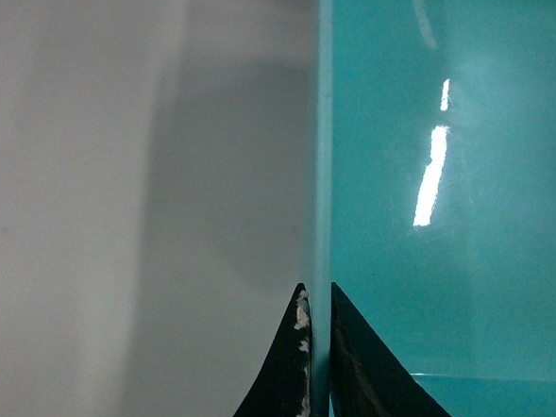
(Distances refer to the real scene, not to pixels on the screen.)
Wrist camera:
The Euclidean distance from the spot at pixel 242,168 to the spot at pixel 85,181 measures 101 mm.
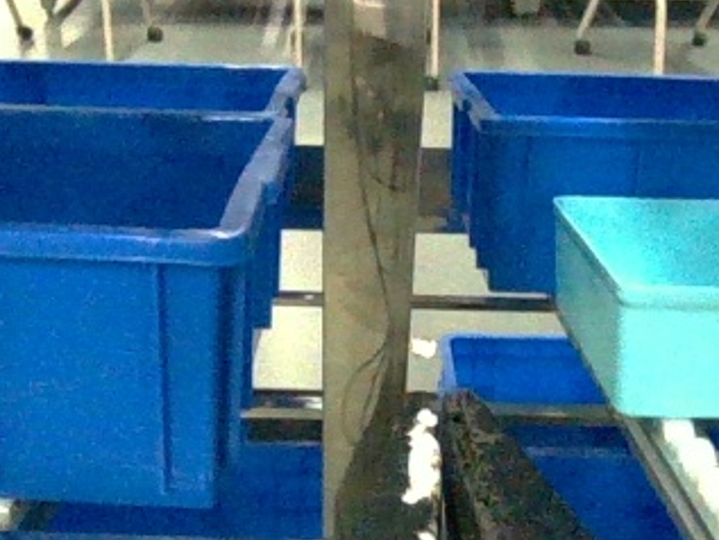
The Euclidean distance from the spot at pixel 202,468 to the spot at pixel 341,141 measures 247 mm.
